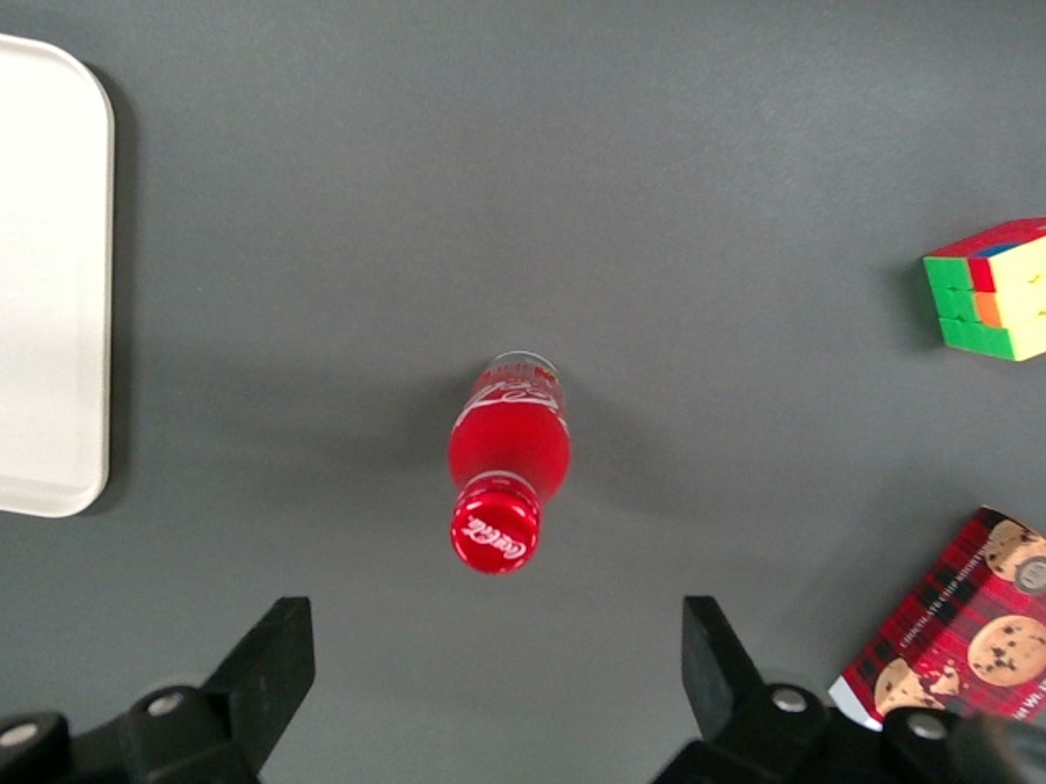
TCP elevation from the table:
22.5 centimeters
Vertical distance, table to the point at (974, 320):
3.3 centimeters
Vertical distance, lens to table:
36.4 centimeters
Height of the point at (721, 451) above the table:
0.0 centimeters
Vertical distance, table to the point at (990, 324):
4.6 centimeters
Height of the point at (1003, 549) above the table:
3.3 centimeters
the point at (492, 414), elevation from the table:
11.7 centimeters
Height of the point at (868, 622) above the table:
0.0 centimeters
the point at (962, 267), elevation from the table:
3.3 centimeters
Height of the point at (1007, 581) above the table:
4.1 centimeters
